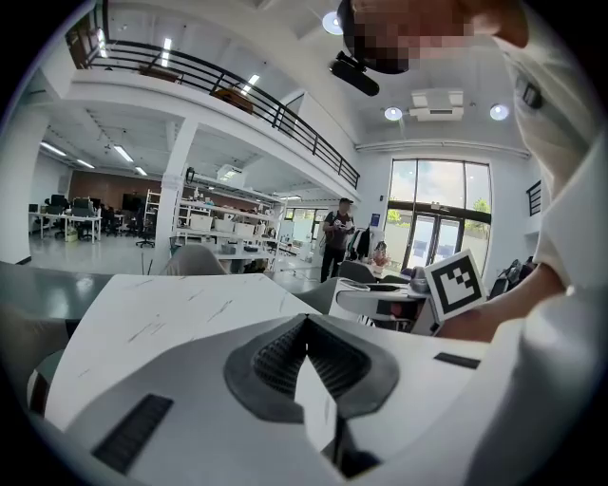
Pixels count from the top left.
Prompt: the point at (218, 246) vs the point at (314, 304), which is further away
Reply in plain English.
Response: The point at (218, 246) lies farther out.

Prompt: I want the one farther from the camera, the point at (322, 115) or the point at (408, 160). Reply in plain English.
Response: The point at (408, 160) is more distant.

Prompt: distance from camera to the point at (237, 149)? Round it. Reply in plain English.
Response: 2.8 m, roughly.

Prompt: So how far away from us is the point at (267, 182) in this picture? Round it. Reply in plain English.
Response: Depth: 4.7 m.

